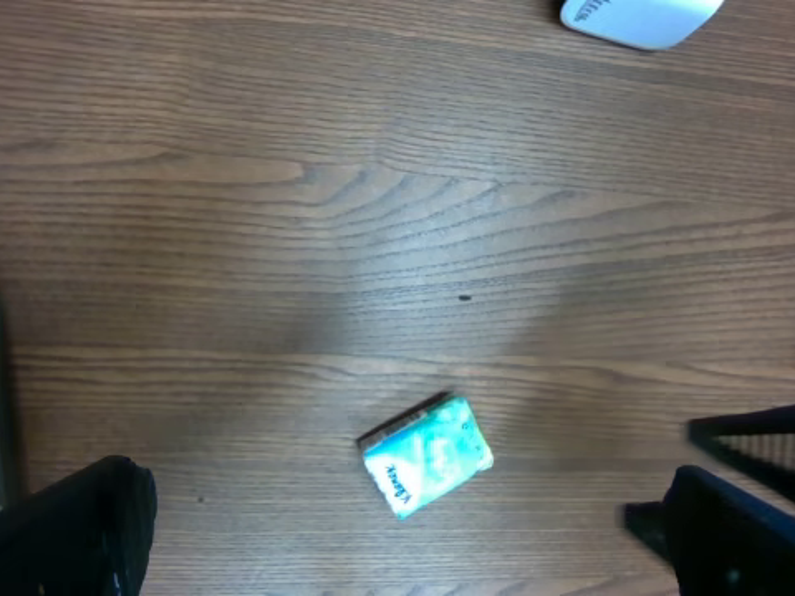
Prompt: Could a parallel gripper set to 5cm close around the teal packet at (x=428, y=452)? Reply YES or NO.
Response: NO

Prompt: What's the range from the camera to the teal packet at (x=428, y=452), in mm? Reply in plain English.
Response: The teal packet at (x=428, y=452) lies at roughly 341mm from the camera.

